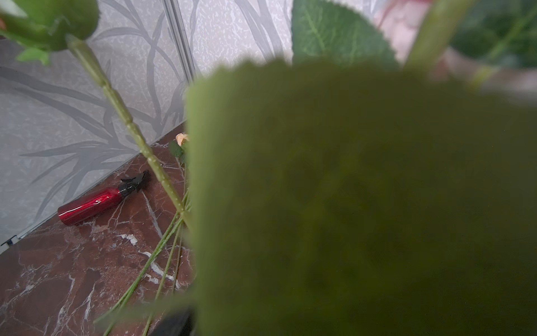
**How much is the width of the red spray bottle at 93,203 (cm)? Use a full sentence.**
The physical width of the red spray bottle at 93,203 comes out to 4.8 cm.

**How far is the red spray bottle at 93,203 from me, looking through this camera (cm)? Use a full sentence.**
Relative to the camera, the red spray bottle at 93,203 sits at a depth of 44.7 cm.

